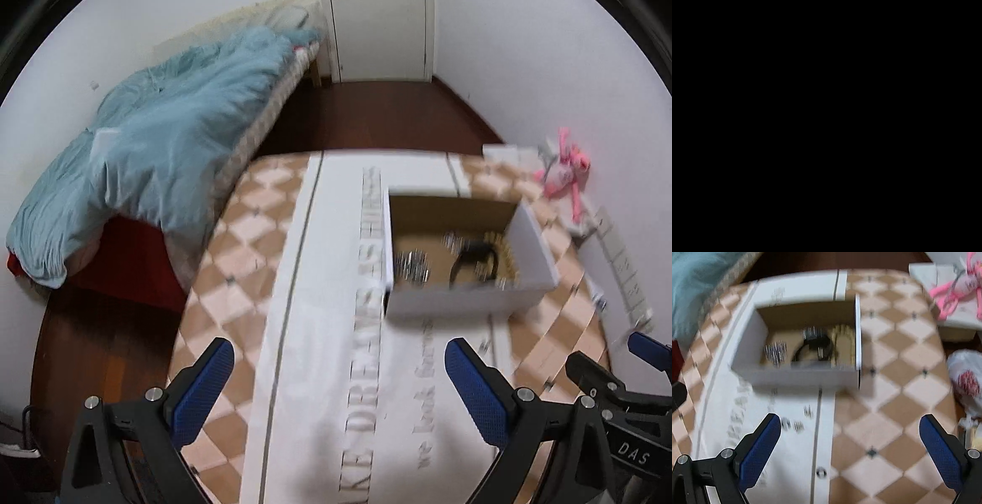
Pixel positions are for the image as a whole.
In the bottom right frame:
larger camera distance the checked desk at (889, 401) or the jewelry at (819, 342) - The jewelry
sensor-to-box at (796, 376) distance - 23 centimetres
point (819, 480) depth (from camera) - 21 centimetres
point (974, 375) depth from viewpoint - 48 centimetres
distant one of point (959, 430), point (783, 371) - Point (959, 430)
